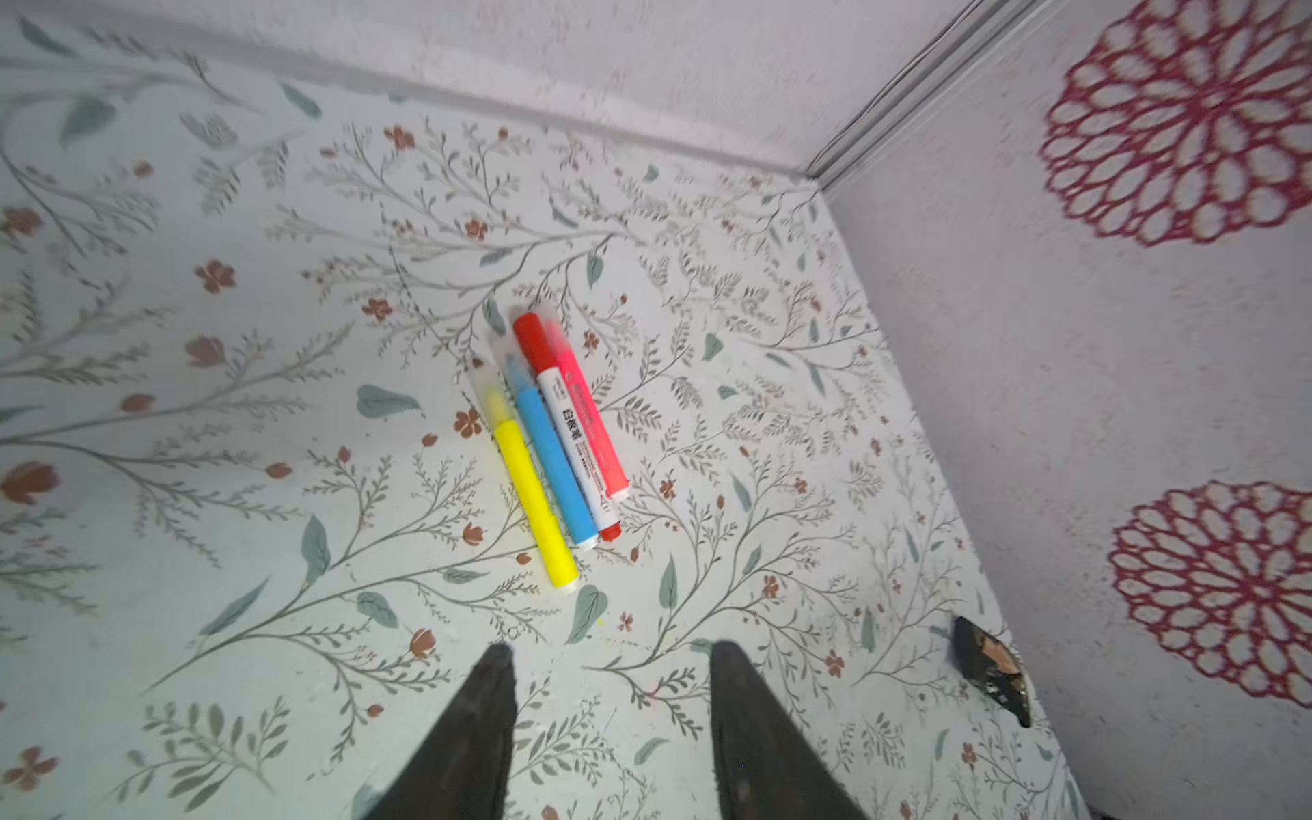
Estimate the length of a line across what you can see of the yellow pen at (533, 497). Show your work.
Real size ≈ 13.6 cm
Edge pixels: (480, 367), (570, 589)
Apparent size = √((570 - 480)² + (589 - 367)²) = 240 px
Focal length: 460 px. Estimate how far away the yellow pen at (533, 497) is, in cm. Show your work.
Depth = focal length × real size / apparent size = 460 × 13.6 / 240 = 26.1 cm
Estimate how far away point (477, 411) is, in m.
0.278
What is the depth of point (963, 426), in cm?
53.4
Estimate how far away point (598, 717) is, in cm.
25.5
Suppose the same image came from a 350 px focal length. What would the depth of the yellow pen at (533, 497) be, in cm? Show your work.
Depth = focal length × real size / apparent size = 350 × 13.6 / 240 = 19.8 cm
